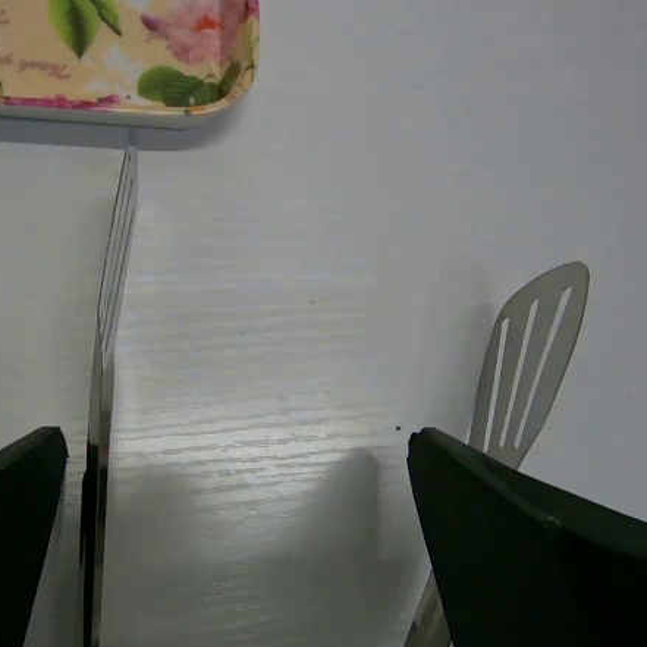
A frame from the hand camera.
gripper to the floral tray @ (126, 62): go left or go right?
Left

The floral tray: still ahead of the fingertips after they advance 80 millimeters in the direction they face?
Yes

